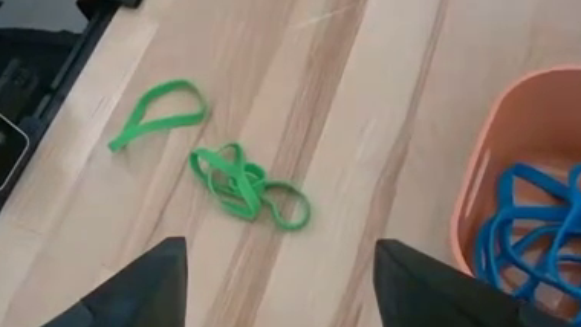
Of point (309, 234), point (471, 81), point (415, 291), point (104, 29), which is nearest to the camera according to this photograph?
point (415, 291)

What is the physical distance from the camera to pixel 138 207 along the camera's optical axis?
0.279m

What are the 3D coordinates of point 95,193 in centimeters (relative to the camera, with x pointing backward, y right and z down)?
(-28.9, -11.9, 1.8)

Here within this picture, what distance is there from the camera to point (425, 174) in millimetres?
259

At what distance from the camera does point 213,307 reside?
24.4 centimetres

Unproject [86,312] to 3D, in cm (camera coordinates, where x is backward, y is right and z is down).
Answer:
(-6.6, -2.9, 2.1)

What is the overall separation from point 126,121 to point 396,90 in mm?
167

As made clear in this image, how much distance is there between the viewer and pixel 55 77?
0.340 metres

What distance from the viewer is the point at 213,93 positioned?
1.012ft

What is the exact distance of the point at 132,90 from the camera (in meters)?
0.322

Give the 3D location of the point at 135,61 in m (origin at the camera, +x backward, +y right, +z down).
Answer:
(-0.335, -0.108, -0.070)

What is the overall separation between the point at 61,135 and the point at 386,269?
0.909ft

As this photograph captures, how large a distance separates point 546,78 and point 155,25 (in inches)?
9.86

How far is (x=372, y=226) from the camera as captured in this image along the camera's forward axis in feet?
0.823

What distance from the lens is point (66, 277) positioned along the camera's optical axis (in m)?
0.265

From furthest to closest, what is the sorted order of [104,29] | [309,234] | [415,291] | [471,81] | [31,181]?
[104,29] > [31,181] > [471,81] > [309,234] > [415,291]

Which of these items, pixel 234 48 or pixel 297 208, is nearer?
pixel 297 208

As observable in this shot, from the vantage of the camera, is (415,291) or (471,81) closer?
(415,291)

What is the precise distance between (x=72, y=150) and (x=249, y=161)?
12.1cm

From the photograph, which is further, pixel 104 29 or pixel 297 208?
pixel 104 29

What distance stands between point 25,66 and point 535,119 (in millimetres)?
294

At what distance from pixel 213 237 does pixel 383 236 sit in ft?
0.287

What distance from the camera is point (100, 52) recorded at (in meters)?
0.345
